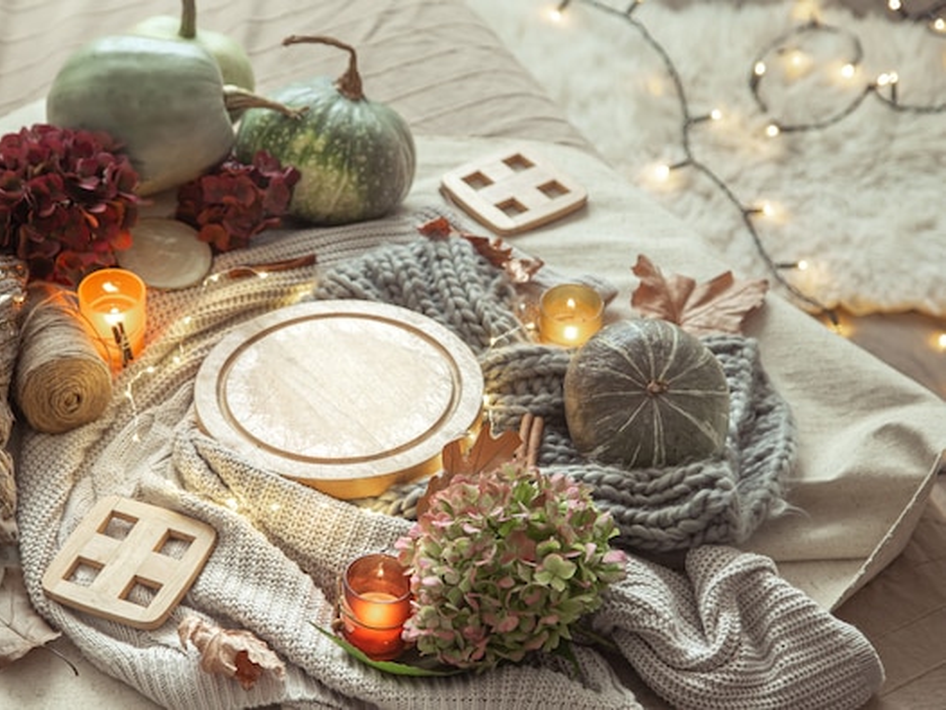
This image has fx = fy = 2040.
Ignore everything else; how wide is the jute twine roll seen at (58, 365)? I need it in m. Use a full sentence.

The span of the jute twine roll seen at (58, 365) from edge to edge is 0.073m.

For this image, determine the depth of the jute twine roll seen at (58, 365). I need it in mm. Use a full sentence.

From where the picture was taken, the jute twine roll seen at (58, 365) is about 1701mm away.

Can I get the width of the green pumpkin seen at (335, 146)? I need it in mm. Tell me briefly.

For the green pumpkin seen at (335, 146), the width is 159mm.

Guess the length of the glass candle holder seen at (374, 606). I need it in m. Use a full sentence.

The object referred to as the glass candle holder seen at (374, 606) is roughly 0.081m long.

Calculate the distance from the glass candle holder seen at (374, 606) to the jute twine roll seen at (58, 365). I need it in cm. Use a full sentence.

The vector from the glass candle holder seen at (374, 606) to the jute twine roll seen at (58, 365) has a length of 36.1cm.

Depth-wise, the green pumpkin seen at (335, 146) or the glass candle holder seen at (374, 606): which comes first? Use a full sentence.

The nearer to the camera, of the green pumpkin seen at (335, 146) and the glass candle holder seen at (374, 606), is the glass candle holder.

